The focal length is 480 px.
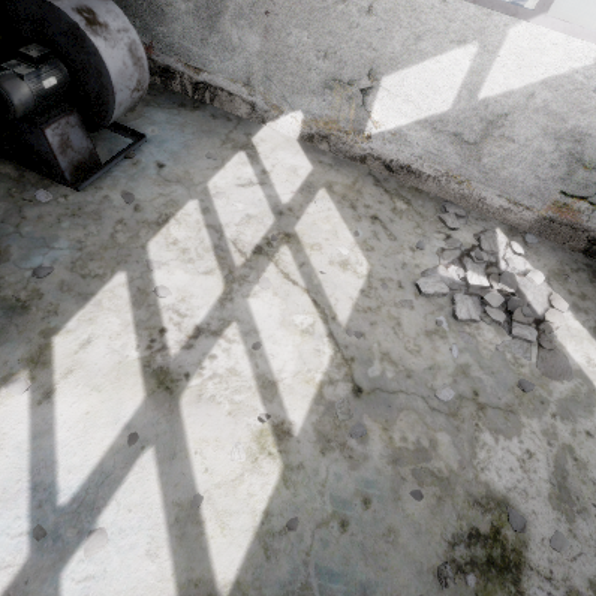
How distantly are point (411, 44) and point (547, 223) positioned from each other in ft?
10.4

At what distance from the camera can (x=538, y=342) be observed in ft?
18.3

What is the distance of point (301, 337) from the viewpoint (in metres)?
5.07

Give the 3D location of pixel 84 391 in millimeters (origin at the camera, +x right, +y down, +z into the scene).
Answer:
(-1849, 775, 4347)

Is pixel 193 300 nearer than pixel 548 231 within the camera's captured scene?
Yes

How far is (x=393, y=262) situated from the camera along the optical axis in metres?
5.96

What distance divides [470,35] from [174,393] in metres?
5.09

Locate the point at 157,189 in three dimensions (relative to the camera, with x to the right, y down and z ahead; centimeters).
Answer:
(-179, -142, 602)

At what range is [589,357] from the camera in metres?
5.60

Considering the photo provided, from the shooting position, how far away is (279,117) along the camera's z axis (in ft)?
23.2

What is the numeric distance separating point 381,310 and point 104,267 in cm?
306

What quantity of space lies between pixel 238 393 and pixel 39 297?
2197 mm

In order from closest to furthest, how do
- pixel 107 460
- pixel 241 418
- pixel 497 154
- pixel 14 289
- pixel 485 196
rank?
pixel 107 460
pixel 241 418
pixel 14 289
pixel 497 154
pixel 485 196

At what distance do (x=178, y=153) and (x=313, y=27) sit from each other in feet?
8.20

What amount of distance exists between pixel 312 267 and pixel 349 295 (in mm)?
564

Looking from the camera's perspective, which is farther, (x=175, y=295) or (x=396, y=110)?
(x=396, y=110)

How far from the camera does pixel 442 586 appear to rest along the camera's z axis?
12.9 ft

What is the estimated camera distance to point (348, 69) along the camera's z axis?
6.12 metres

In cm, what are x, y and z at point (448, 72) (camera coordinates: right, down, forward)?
(189, -284, 565)

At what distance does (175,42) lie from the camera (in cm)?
685

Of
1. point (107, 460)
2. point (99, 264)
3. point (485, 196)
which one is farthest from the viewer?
point (485, 196)

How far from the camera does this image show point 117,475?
13.2 feet

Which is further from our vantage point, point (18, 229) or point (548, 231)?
point (548, 231)
